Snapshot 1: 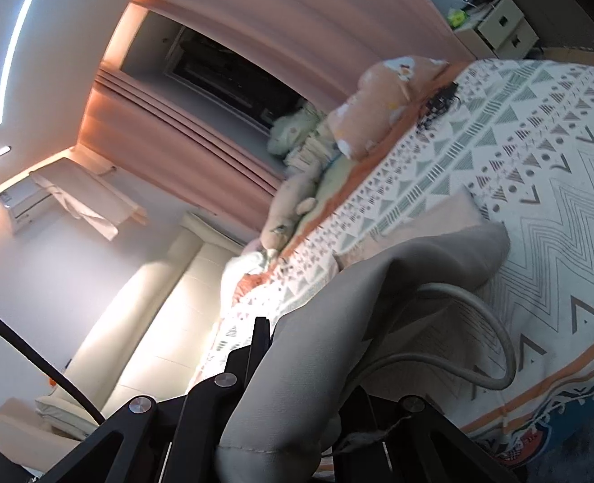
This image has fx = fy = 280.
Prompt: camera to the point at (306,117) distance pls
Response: 1.76 metres

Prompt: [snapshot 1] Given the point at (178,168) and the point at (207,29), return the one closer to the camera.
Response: The point at (207,29)

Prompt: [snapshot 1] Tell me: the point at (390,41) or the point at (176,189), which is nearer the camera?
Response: The point at (390,41)

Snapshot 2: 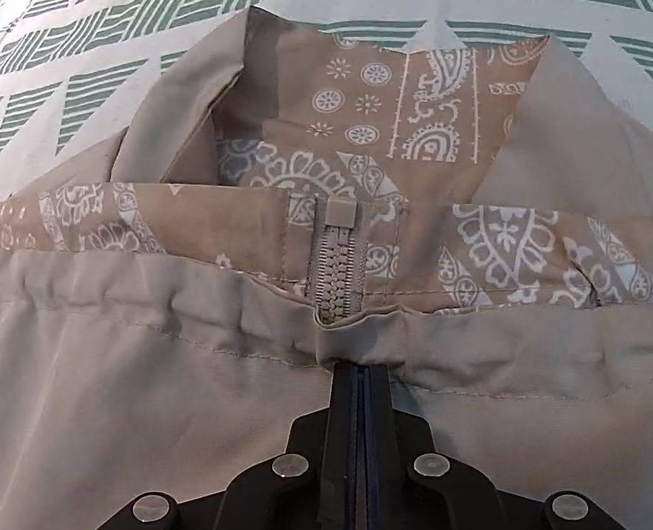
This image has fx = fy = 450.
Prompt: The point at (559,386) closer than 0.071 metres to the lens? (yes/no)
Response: No

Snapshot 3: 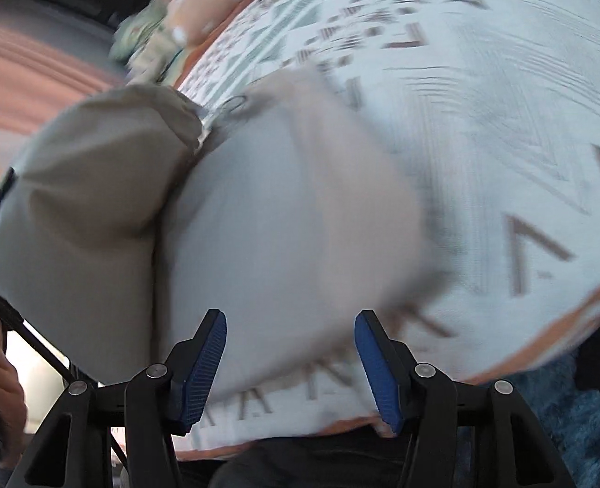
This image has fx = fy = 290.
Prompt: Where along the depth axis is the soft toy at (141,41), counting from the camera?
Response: 1.22 metres

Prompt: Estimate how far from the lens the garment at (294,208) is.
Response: 0.22 metres

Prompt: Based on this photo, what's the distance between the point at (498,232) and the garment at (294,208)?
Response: 0.14 metres

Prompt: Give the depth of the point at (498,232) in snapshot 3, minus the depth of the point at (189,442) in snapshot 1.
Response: 0.08 metres

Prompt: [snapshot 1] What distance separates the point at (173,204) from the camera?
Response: 2.05 metres

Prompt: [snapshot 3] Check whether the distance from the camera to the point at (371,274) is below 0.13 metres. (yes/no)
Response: No

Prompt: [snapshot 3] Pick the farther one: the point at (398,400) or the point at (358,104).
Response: The point at (358,104)

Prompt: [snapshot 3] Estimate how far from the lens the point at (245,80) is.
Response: 0.43 metres

